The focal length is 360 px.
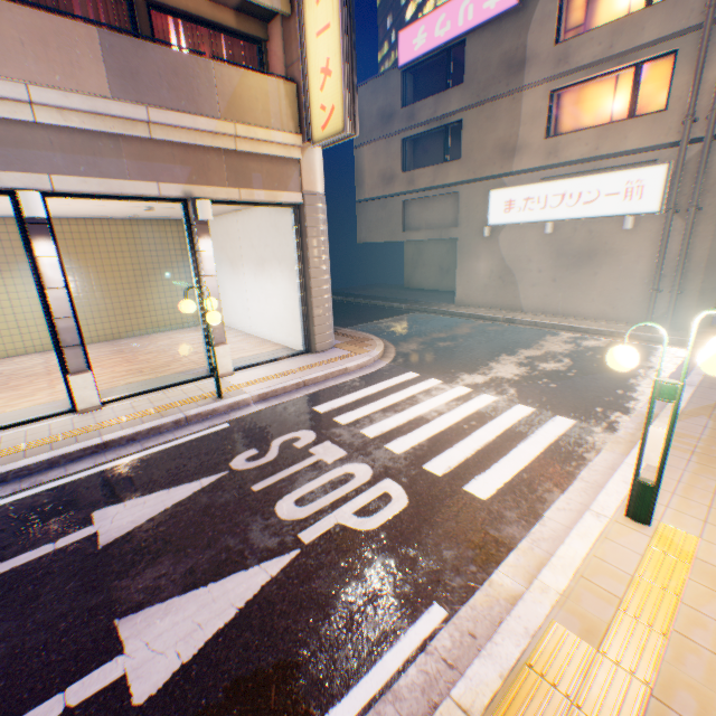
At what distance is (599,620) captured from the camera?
3.00 metres

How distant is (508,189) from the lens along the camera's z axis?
15.1 m

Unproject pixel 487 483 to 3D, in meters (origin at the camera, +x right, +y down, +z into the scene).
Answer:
(1.83, 1.78, 5.07)

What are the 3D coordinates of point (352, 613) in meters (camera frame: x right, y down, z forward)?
(-0.05, 2.39, 3.35)

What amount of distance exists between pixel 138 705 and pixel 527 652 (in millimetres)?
3020

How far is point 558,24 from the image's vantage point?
42.4ft

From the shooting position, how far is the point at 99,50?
631 centimetres

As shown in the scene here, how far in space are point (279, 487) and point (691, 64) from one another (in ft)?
53.2

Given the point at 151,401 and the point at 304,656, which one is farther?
the point at 151,401

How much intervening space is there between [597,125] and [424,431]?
44.2 feet

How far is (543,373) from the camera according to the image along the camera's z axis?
362 inches

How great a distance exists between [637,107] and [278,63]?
39.1ft

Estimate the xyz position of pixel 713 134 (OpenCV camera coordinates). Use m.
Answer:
(10.51, -6.60, 10.59)

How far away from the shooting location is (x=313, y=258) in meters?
10.2

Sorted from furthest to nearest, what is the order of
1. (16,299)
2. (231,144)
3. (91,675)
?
(16,299)
(231,144)
(91,675)

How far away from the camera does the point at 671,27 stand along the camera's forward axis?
423 inches

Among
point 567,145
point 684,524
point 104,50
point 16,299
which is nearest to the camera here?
point 684,524

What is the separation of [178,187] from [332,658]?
858 centimetres

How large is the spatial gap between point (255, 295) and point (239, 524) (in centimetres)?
979

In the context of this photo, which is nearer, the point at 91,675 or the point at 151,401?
the point at 91,675

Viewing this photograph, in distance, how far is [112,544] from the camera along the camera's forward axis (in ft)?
14.0

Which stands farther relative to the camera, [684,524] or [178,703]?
[684,524]

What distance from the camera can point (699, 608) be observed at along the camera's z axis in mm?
3064
